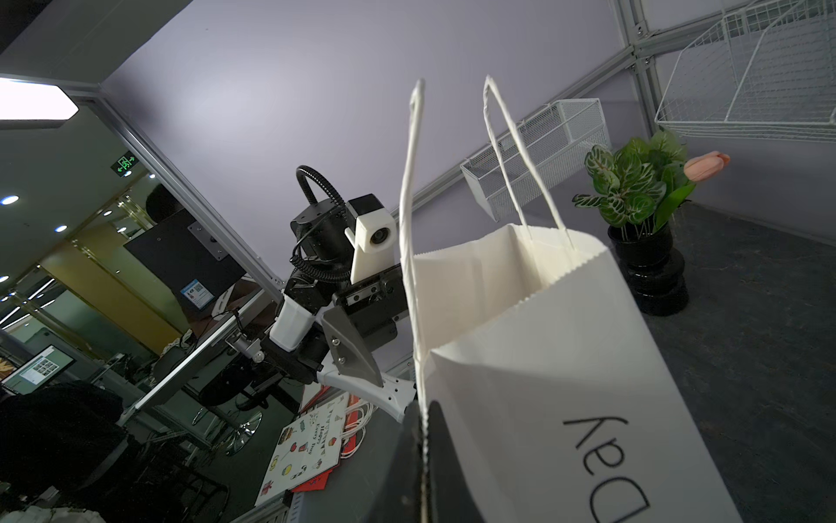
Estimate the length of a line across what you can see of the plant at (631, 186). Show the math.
Physical size ≈ 15.0 cm
Endpoints: (623, 147), (643, 236)
Size in the image = √((643 - 623)² + (236 - 147)²) = 91 px
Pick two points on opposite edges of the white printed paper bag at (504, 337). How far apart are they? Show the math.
Physical size ≈ 8.5 cm
Endpoints: (417, 380), (623, 280)
Size in the image = √((623 - 417)² + (380 - 280)²) = 229 px
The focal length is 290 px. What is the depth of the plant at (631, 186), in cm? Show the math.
Depth = focal length · physical size / size in the image = 290 · 15.0 / 91 = 47.8 cm
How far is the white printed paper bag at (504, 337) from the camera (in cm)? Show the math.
Depth = focal length · physical size / size in the image = 290 · 8.5 / 229 = 10.8 cm
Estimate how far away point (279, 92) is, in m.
0.63
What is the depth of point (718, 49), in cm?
50.8
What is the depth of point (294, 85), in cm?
62.7
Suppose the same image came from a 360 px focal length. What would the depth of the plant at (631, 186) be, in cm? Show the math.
Depth = focal length · physical size / size in the image = 360 · 15.0 / 91 = 59.3 cm
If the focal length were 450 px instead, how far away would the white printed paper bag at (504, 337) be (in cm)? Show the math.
Depth = focal length · physical size / size in the image = 450 · 8.5 / 229 = 16.7 cm
